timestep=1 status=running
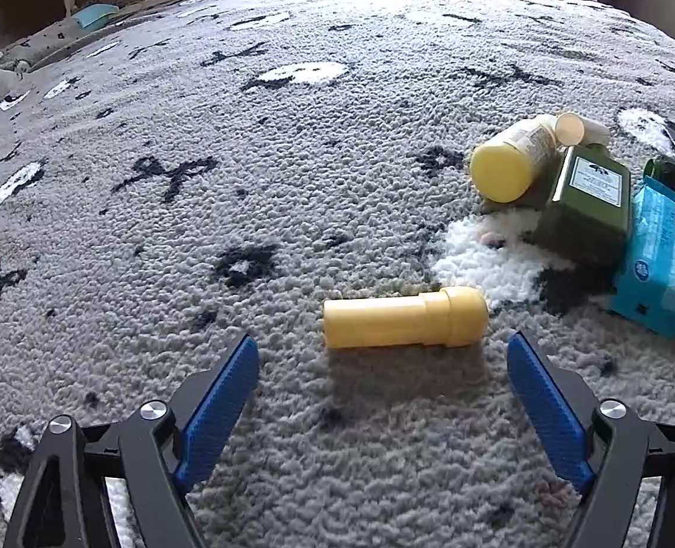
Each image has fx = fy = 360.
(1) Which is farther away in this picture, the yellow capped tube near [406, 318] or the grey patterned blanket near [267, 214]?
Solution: grey patterned blanket
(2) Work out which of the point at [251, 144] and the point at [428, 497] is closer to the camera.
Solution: point at [428, 497]
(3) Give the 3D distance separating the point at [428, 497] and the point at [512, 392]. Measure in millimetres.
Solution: 45
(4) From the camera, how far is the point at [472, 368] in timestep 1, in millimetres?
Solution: 116
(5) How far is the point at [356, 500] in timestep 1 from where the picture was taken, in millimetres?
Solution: 94
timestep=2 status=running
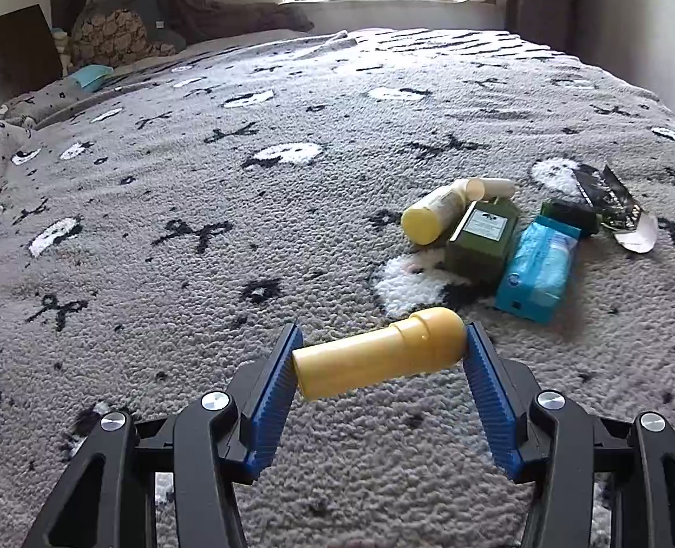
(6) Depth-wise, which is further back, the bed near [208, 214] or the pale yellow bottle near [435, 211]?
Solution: bed
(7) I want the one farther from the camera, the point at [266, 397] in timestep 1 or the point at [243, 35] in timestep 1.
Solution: point at [243, 35] in timestep 1
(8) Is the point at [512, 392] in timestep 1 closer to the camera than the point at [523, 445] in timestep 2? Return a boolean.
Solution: false
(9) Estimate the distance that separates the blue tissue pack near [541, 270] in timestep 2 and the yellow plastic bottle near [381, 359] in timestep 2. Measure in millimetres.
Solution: 165
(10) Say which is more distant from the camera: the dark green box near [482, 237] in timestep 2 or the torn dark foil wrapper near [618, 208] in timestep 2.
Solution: torn dark foil wrapper
